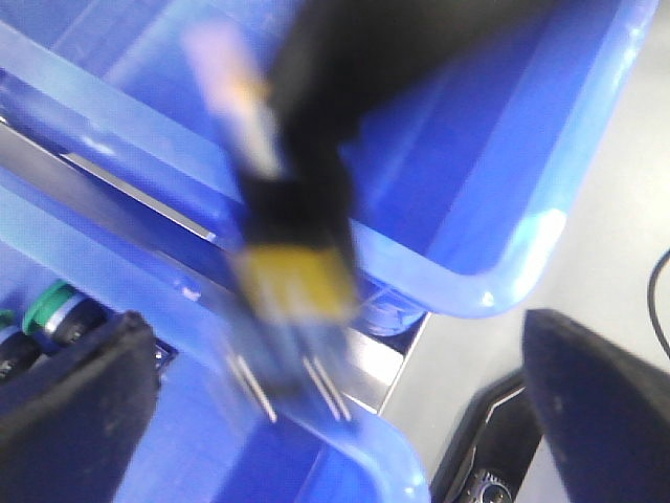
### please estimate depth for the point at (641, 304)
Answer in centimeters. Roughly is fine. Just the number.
110

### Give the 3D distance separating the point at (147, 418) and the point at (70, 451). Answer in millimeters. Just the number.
31

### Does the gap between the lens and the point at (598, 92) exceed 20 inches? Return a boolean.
False

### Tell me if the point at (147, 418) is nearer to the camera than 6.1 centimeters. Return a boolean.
False

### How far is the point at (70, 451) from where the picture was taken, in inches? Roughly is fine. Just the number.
3

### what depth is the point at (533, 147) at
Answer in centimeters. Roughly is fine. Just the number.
24

